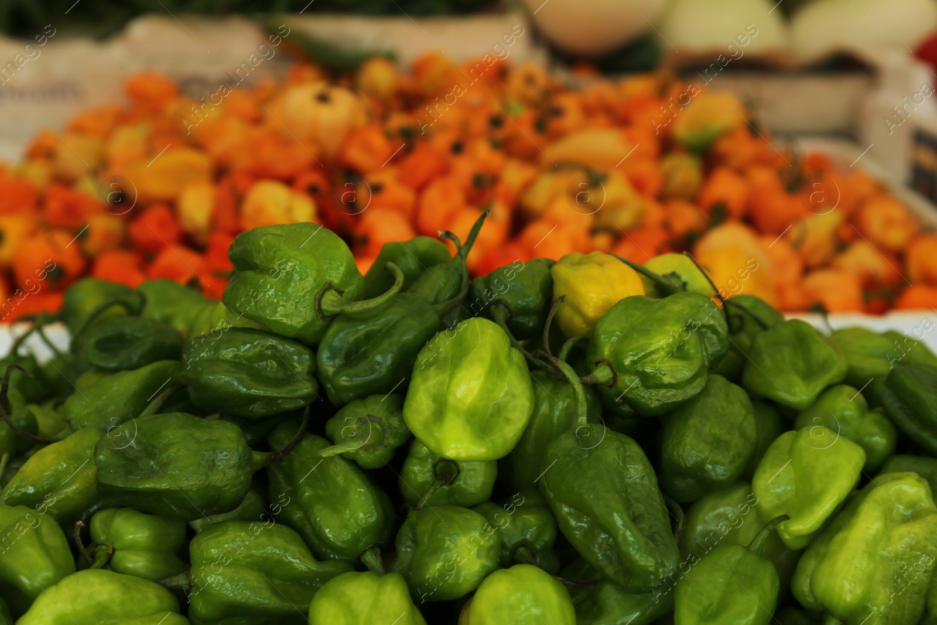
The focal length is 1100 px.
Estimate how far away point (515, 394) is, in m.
0.360
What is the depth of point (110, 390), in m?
0.395
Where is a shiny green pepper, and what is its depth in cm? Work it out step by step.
Pixel: (177, 465)
Edges: (95, 463), (263, 465)
Size in pixels = √((263 − 95)² + (465 − 463)²) = 168 px
Real size ≈ 5.4 cm
Distance from the camera = focal length × real size ÷ size in pixels = 1100 × 5.4 ÷ 168 = 35.4 cm
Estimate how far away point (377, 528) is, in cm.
35.5
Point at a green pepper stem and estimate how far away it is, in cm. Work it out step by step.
Pixel: (345, 306)
Edges: (316, 310), (403, 282)
Size in pixels = √((403 − 316)² + (310 − 282)²) = 91 px
Real size ≈ 3.0 cm
Distance from the camera = focal length × real size ÷ size in pixels = 1100 × 3.0 ÷ 91 = 36.3 cm
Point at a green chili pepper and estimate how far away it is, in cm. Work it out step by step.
Pixel: (296, 279)
Edges: (232, 272), (397, 290)
Size in pixels = √((397 − 232)² + (290 − 272)²) = 166 px
Real size ≈ 5.6 cm
Distance from the camera = focal length × real size ÷ size in pixels = 1100 × 5.6 ÷ 166 = 37.1 cm
